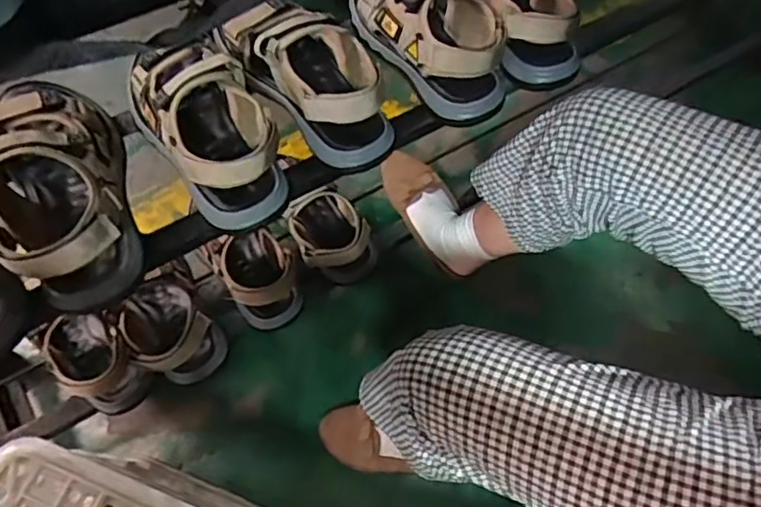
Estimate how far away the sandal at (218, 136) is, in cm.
59.5
